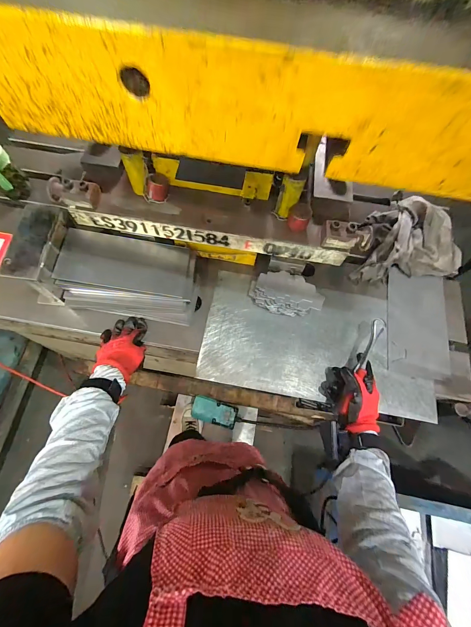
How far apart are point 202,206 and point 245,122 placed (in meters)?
0.374

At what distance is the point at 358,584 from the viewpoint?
21.8 cm

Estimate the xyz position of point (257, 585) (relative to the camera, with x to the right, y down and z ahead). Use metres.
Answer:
(0.016, 0.194, 0.198)

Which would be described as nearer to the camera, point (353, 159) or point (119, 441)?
point (353, 159)

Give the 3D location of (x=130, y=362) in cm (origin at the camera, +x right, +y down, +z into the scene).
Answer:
(-18.5, 8.8, 48.9)

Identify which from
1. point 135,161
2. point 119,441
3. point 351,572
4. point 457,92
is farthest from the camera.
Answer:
point 119,441

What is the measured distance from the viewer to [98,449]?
383 mm

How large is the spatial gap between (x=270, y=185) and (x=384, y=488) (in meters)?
0.554

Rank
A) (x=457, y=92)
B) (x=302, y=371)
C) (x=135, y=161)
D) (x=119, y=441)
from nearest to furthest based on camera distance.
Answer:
(x=457, y=92) < (x=135, y=161) < (x=302, y=371) < (x=119, y=441)

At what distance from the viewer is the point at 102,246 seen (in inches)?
23.89

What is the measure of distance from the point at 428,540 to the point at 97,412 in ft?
4.464

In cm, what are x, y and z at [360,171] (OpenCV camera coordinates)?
(10.9, -12.3, 24.8)

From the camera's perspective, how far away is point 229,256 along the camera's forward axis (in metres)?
0.648

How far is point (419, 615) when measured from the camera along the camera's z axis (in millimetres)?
181

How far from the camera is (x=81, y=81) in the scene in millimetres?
215

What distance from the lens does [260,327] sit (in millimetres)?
631

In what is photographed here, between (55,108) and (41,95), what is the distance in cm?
1.2

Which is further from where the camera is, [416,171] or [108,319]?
[108,319]

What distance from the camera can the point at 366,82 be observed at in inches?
7.30

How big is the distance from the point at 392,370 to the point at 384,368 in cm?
2.2

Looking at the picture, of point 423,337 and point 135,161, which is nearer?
point 135,161

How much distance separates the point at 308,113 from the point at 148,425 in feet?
4.765

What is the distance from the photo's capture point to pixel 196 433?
1.261 m
